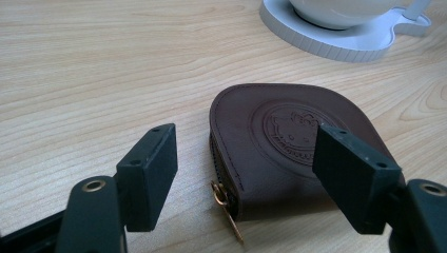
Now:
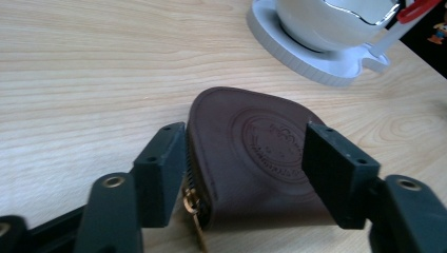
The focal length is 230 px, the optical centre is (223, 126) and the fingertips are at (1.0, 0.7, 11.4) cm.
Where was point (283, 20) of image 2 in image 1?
[297, 7]
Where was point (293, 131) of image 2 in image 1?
[317, 115]
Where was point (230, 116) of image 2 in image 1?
[249, 111]
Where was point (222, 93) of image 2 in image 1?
[240, 90]
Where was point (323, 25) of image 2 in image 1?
[339, 2]
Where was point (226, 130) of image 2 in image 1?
[246, 124]
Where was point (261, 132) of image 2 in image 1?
[283, 121]
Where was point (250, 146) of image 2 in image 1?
[272, 136]
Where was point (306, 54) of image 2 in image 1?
[327, 35]
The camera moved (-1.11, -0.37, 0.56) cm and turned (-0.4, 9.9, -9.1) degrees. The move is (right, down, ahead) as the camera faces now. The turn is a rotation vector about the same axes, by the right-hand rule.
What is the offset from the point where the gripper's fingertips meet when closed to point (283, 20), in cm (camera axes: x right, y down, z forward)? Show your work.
Same point in image 1: (297, 7)
Lens distortion: small
With the camera's turn undone = (297, 7) rotated by (0.4, -9.9, 9.1) degrees = (272, 20)
Shift in x = 272 − 283 = -11 px
Pixels from centre = 272 − 223 = 49 px
Depth = (focal length × move right − pixels from centre × move ahead) ÷ shift = (230 × (-1.11) − 49 × 0.56) ÷ (-11) = (-255.3 − 27.44) ÷ (-11) = -282.74 ÷ (-11) = 25.7 cm
Right of the camera = (x − centre x) × depth ÷ focal length = (283 − 223) × 25.7 ÷ 230 = 6.7 cm
Down from the camera = (y − centre y) × depth ÷ focal length = (20 − 126) × 25.7 ÷ 230 = -11.8 cm
Offset = (right, down, depth) − fingertips = (6.7, -11.8, 25.7) − (1.0, 0.7, 11.4) = (5.7, -12.5, 14.3) cm
Between the fingers? no
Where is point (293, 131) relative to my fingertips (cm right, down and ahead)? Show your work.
Same point in image 1: (317, 115)
Lens distortion: small
With the camera's turn undone = (317, 115) rotated by (0.4, -9.9, 9.1) degrees = (274, 125)
Shift in x = 274 − 293 = -19 px
Pixels from centre = 274 − 223 = 51 px
Depth = (focal length × move right − pixels from centre × move ahead) ÷ shift = (230 × (-1.11) − 51 × 0.56) ÷ (-19) = (-255.3 − 28.56) ÷ (-19) = -283.86 ÷ (-19) = 14.9 cm
Right of the camera = (x − centre x) × depth ÷ focal length = (293 − 223) × 14.9 ÷ 230 = 4.5 cm
Down from the camera = (y − centre y) × depth ÷ focal length = (131 − 126) × 14.9 ÷ 230 = 0.3 cm
Offset = (right, down, depth) − fingertips = (4.5, 0.3, 14.9) − (1.0, 0.7, 11.4) = (3.5, -0.4, 3.5) cm
Between the fingers? no
